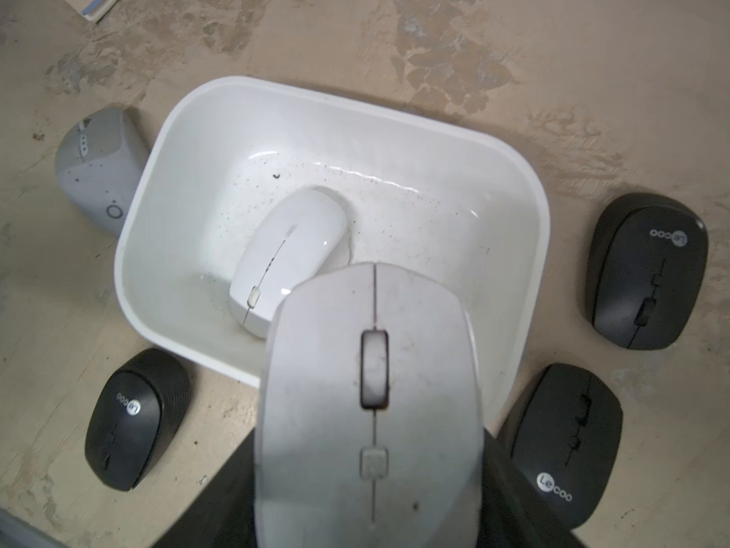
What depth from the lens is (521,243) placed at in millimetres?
181

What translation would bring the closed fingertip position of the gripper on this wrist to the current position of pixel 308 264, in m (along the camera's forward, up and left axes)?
(0.124, 0.056, 0.042)

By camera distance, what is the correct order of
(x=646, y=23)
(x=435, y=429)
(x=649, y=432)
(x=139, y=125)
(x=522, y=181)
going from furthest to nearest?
(x=139, y=125)
(x=646, y=23)
(x=649, y=432)
(x=522, y=181)
(x=435, y=429)

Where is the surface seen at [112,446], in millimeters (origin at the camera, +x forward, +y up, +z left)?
(228, -117, 185)

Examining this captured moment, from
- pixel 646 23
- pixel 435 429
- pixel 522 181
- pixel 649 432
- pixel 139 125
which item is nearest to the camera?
pixel 435 429

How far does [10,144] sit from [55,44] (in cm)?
10.7

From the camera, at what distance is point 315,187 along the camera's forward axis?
25.7 cm

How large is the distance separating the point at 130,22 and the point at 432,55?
306mm

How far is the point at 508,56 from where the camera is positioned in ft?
0.82

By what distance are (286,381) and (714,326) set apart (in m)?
0.29

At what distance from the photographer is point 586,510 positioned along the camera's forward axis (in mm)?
179

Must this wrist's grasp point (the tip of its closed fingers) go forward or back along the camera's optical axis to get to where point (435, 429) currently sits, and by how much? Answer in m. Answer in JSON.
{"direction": "back", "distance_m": 0.022}

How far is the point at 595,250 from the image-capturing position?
0.21m

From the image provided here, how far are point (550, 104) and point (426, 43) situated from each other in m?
0.11

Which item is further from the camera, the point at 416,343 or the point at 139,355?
the point at 139,355

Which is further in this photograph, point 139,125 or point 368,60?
point 139,125

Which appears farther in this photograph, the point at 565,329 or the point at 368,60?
the point at 368,60

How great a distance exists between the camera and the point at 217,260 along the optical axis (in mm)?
261

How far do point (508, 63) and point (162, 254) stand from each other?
0.997 ft

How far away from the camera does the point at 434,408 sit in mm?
74

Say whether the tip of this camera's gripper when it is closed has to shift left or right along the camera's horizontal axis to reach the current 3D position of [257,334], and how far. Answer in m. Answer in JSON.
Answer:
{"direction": "left", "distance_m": 0.084}

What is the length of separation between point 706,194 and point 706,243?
5.7 centimetres

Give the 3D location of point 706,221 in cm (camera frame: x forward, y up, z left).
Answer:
(21.5, 3.5, -24.5)

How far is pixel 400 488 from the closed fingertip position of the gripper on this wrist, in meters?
0.03

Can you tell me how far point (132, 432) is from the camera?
0.738 feet

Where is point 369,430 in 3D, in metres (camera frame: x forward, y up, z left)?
(0.070, -0.033, -0.001)

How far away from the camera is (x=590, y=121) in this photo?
23.5cm
